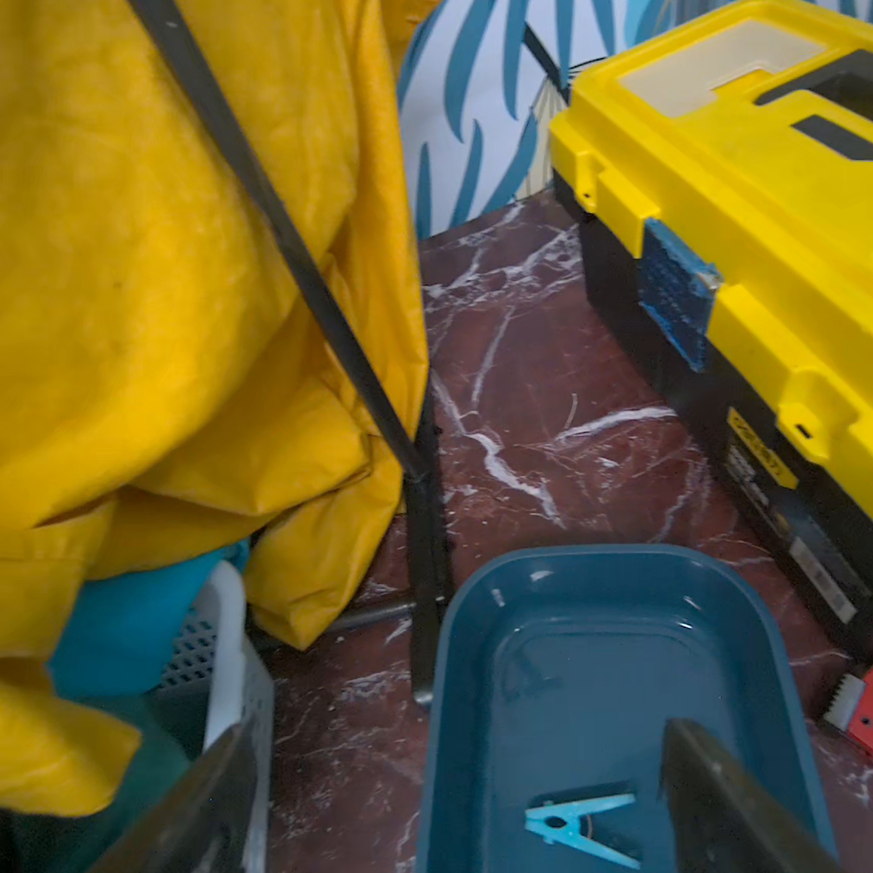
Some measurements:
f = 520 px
The up/down offset of the teal clothespin from the tool axis, in the gripper's own frame, is 8 inches down.
To line the gripper up with the teal clothespin, it needs to move 2 inches to the right.
Along the gripper's pointing direction, the teal clothespin lies ahead of the fingertips by 4 inches.
